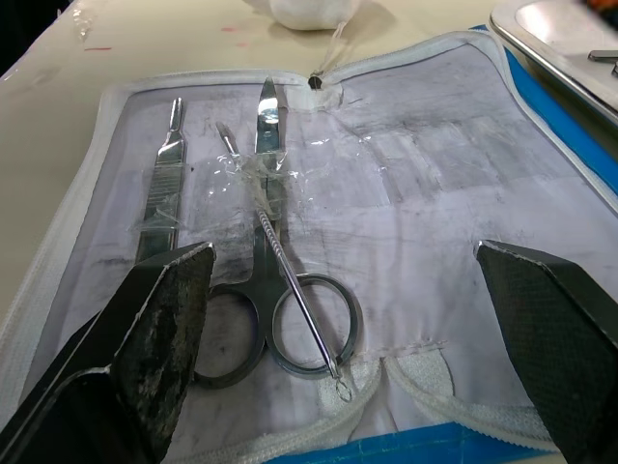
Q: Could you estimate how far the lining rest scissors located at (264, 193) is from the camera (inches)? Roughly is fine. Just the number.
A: 5
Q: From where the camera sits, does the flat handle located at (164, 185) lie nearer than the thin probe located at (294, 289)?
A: Nope
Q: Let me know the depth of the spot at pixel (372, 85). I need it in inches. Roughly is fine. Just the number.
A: 7
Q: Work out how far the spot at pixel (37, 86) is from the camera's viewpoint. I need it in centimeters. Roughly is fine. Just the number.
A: 20
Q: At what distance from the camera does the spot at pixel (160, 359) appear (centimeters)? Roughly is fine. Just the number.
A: 7
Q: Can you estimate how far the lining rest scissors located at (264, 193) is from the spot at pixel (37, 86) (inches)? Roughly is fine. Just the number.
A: 7
